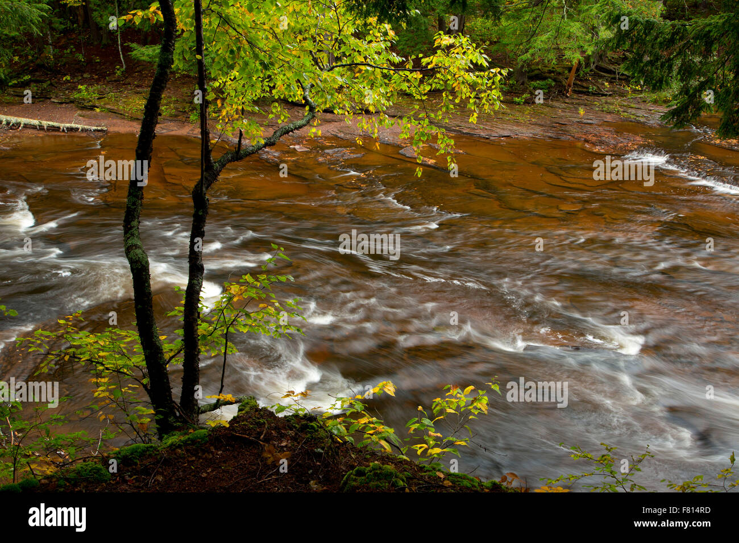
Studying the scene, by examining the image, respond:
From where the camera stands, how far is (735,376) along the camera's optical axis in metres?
6.95

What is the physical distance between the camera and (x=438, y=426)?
5883 mm

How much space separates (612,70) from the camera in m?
31.7

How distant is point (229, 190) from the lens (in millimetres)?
14477

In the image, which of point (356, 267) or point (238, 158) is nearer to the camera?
point (238, 158)

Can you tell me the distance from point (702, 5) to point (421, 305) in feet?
128

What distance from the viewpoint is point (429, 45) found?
29.2m

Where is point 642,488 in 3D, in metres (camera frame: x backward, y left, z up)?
(-3.88, -2.20, -1.75)

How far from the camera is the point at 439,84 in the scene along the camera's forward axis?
4.98m

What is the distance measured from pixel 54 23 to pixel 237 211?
28651mm

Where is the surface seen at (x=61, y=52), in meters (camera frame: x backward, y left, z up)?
(-29.84, 19.15, 13.61)

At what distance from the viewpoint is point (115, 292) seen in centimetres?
814

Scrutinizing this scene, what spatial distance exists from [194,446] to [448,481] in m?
1.77

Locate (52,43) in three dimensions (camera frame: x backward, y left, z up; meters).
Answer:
(-31.06, 20.48, 14.75)

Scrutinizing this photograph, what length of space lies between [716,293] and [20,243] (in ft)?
46.4

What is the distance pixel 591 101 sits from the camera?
90.5 feet

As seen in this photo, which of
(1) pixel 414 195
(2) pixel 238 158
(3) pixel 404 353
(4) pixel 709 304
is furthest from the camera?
(1) pixel 414 195

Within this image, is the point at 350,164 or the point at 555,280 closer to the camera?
the point at 555,280

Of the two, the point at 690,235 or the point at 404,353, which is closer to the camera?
the point at 404,353

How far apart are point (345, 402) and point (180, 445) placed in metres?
1.34

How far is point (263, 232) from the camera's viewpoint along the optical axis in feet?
38.6

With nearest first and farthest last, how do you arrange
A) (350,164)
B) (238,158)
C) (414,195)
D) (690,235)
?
(238,158) → (690,235) → (414,195) → (350,164)

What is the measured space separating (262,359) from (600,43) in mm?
14832
